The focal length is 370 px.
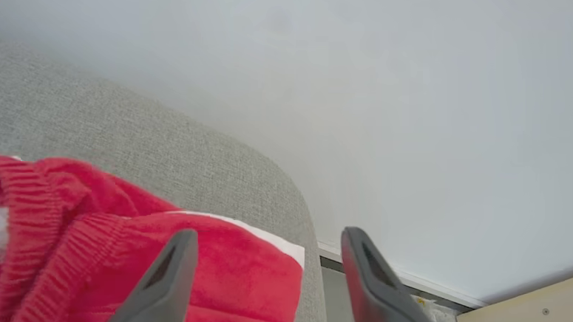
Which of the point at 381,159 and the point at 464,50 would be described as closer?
the point at 464,50

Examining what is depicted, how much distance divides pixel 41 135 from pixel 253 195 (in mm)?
150

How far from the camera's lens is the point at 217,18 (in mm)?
366

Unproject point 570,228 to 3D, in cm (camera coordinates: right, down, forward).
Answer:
(48.4, 11.3, 60.1)

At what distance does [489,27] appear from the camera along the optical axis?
37.7cm

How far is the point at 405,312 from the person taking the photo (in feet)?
0.25

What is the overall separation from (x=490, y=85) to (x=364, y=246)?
1.267 ft

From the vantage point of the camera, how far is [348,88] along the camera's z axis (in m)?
0.42

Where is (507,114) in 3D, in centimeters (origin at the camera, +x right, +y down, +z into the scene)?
(25.6, -5.4, 43.6)

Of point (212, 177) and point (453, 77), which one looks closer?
point (212, 177)

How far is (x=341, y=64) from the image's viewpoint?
1.306 feet

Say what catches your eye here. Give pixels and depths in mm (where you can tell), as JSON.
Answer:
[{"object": "garment", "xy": [67, 320]}, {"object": "white wall", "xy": [474, 85], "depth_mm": 415}]

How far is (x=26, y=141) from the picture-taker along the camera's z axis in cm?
19.4

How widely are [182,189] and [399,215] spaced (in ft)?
1.29

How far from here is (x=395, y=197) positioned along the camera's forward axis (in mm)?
528

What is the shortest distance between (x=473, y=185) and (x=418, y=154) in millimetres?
108

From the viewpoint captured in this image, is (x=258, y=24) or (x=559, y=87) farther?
(x=559, y=87)

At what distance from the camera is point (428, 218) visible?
556 millimetres
